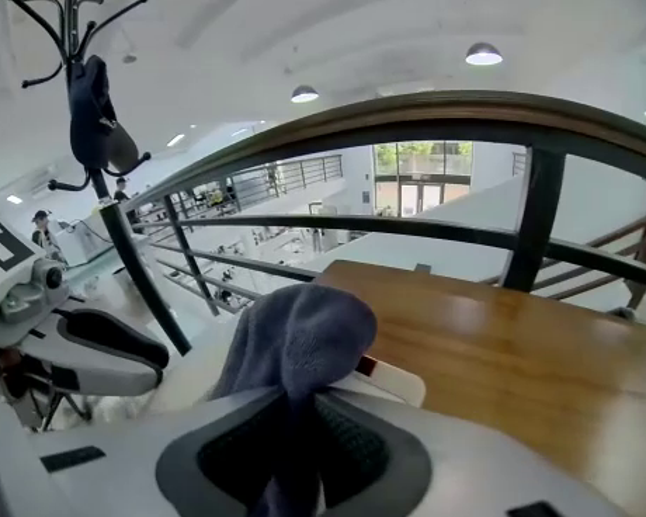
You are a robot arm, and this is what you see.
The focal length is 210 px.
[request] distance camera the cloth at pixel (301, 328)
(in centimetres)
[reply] 11.1
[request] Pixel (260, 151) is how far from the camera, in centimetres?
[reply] 46.7
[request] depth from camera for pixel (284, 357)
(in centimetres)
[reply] 10.4
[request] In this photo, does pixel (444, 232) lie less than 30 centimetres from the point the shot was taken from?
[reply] no
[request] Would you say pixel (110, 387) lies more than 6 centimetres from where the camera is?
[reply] yes
